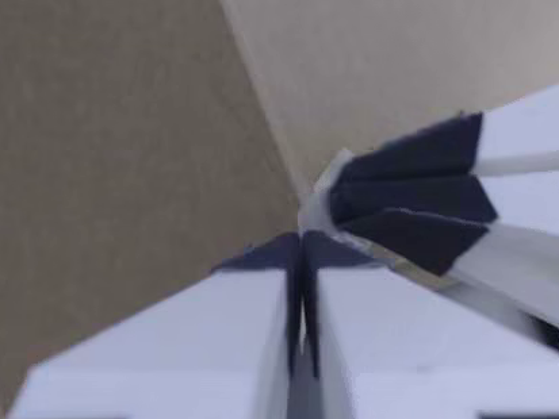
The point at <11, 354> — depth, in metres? 0.240 metres.
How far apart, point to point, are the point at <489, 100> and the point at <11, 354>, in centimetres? 16.1 centimetres.
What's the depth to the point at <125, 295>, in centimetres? 21.1 centimetres.
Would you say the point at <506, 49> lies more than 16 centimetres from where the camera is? Yes.
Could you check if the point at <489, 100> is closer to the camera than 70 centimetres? Yes.
